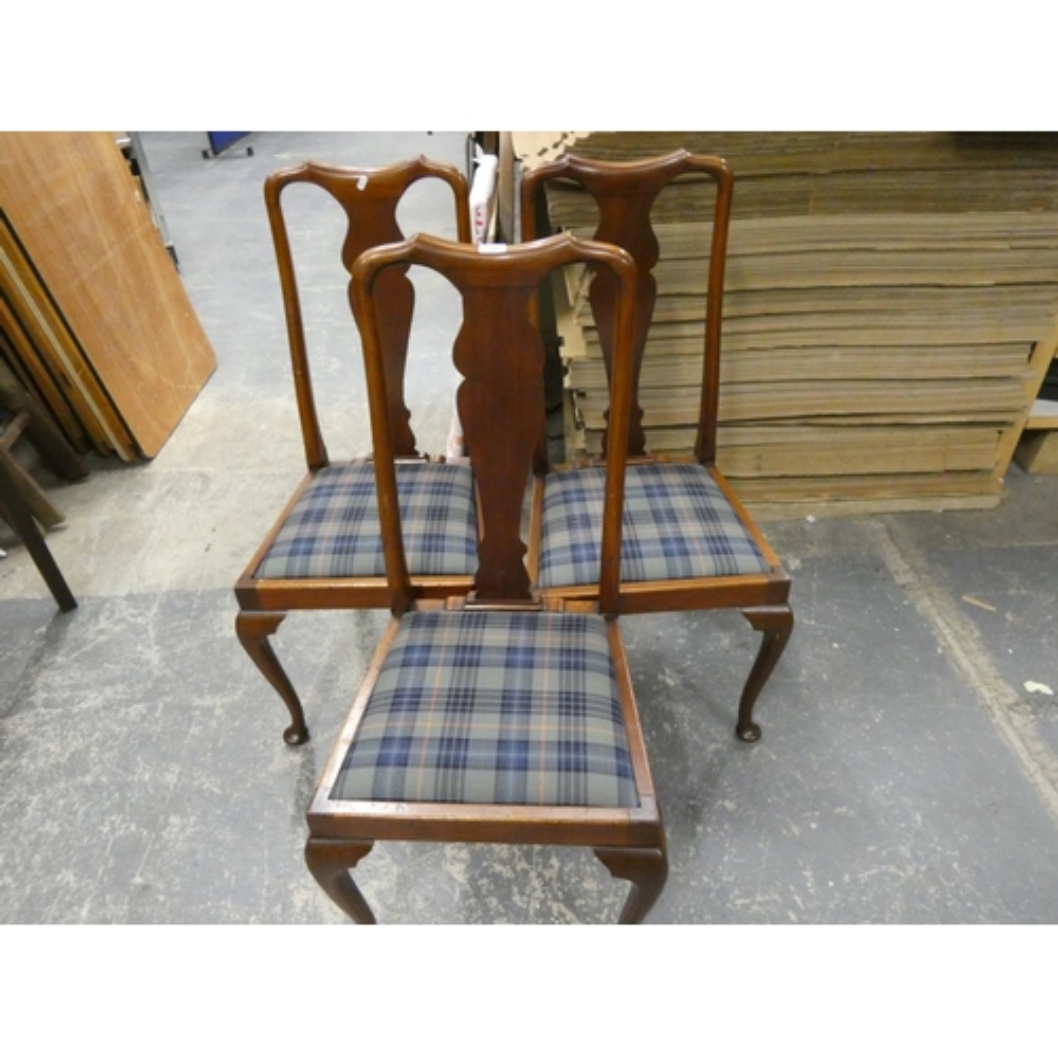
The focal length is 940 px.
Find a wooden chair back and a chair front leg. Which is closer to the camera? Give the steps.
Wooden chair back: at (496, 396), depth ≈ 148.4 cm
Chair front leg: at (271, 665), depth ≈ 185.3 cm
Compare the depths: 148.4 < 185.3
Closer to the camera: wooden chair back
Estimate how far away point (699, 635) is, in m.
2.257
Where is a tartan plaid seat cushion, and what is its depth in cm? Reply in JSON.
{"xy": [494, 714], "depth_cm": 144.6}
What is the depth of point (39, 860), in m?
1.820
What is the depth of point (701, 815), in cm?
186.1
